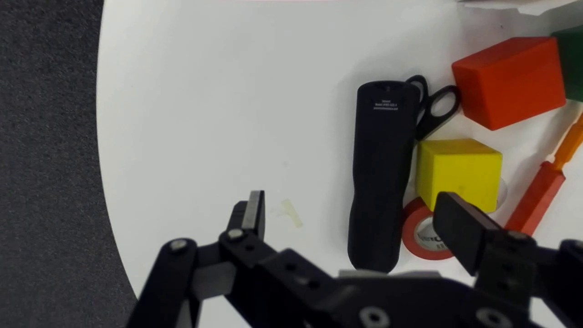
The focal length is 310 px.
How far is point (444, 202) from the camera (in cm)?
15.0
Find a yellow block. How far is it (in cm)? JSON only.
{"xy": [467, 175], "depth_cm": 24.1}
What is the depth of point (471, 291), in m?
0.078
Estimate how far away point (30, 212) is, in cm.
134.7
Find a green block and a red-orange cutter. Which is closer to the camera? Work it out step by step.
Green block: pixel (569, 59), depth ≈ 22.7 cm
Red-orange cutter: pixel (533, 201), depth ≈ 28.1 cm
Comparison: 22.7 < 28.1
Closer to the camera: green block
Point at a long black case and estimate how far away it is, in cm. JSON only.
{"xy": [382, 169], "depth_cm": 27.4}
